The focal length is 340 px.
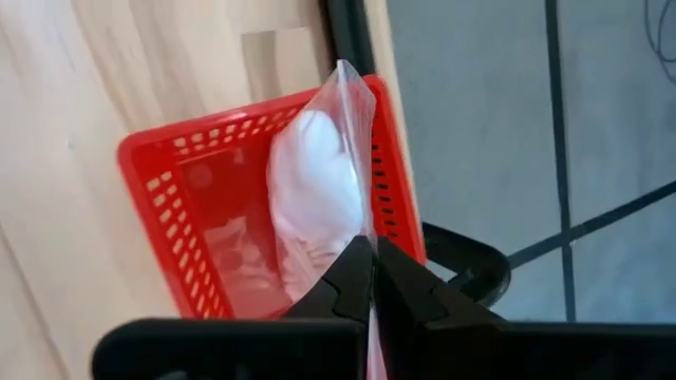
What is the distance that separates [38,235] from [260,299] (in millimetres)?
111

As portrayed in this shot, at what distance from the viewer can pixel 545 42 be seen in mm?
1386

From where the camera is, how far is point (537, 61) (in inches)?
54.27

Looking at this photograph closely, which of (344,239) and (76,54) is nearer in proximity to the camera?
(344,239)

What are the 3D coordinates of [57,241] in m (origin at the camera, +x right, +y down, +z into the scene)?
(-0.132, 0.023, 0.160)

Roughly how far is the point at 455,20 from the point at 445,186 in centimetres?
58.6

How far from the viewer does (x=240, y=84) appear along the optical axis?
0.183 meters

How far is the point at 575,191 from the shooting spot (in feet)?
5.221

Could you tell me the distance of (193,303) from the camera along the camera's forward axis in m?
0.142

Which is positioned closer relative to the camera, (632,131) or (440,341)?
(440,341)

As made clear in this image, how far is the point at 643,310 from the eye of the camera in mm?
2018

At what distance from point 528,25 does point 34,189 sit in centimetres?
161.3

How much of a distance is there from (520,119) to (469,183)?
0.352 meters

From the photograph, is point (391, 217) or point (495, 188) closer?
point (391, 217)

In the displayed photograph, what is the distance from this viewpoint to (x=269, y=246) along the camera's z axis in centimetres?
19.9

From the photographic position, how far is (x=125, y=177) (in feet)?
0.394

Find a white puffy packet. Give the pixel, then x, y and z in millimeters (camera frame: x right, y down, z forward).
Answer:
(312, 201), at (-10, 4, 136)

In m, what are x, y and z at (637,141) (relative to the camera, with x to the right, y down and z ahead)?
(1.528, -0.252, 1.740)
